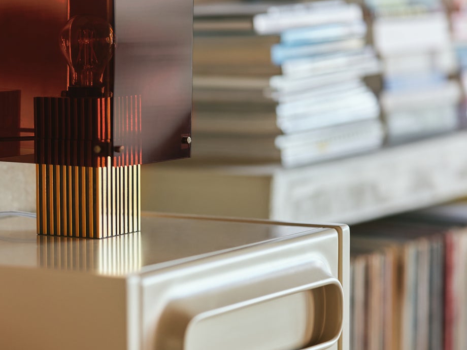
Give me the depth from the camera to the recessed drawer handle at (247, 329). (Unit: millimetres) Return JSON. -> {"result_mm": 2214}
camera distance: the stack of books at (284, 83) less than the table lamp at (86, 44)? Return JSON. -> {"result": false}
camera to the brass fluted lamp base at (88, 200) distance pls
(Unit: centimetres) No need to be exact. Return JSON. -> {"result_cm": 229}
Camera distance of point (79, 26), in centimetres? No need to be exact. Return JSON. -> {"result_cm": 227}
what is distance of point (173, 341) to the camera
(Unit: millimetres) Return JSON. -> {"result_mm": 2105}
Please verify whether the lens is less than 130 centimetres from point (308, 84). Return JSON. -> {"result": false}
